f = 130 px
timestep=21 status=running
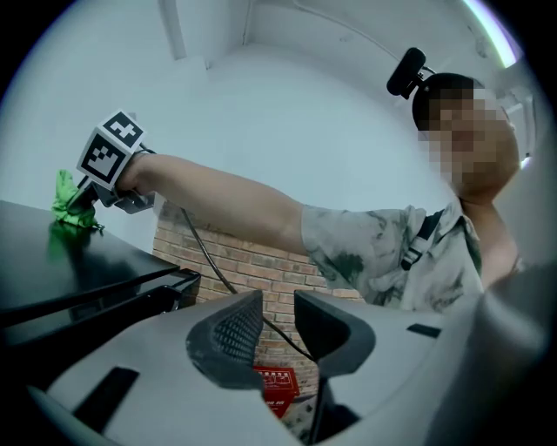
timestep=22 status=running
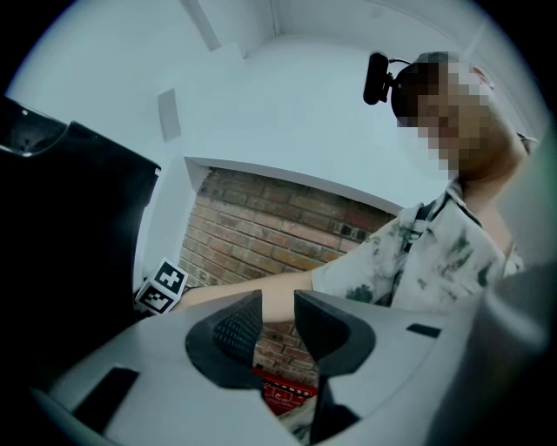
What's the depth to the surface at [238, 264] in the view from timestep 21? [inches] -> In camera coordinates, the surface at [238, 264] in the view from timestep 21 has a depth of 24.4 inches.
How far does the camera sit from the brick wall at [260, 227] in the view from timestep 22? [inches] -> The brick wall at [260, 227] in the view from timestep 22 lies at roughly 21.5 inches from the camera.
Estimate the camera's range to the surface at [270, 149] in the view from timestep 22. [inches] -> Looking through the camera, the surface at [270, 149] in the view from timestep 22 is about 16.0 inches away.
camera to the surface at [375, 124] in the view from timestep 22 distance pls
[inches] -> The image puts the surface at [375, 124] in the view from timestep 22 at a depth of 14.2 inches.
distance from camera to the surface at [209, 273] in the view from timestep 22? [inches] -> Looking through the camera, the surface at [209, 273] in the view from timestep 22 is about 22.0 inches away.
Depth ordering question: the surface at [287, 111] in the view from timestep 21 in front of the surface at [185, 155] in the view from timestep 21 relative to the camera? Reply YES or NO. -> NO
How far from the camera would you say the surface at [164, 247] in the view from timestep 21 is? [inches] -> The estimated depth of the surface at [164, 247] in the view from timestep 21 from the camera is 21.8 inches.
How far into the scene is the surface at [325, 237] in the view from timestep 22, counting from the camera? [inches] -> Along the camera's viewing axis, the surface at [325, 237] in the view from timestep 22 is 19.6 inches out.
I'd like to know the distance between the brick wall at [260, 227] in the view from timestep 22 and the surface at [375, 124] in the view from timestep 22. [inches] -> The straight-line distance between the brick wall at [260, 227] in the view from timestep 22 and the surface at [375, 124] in the view from timestep 22 is 24.6 inches.
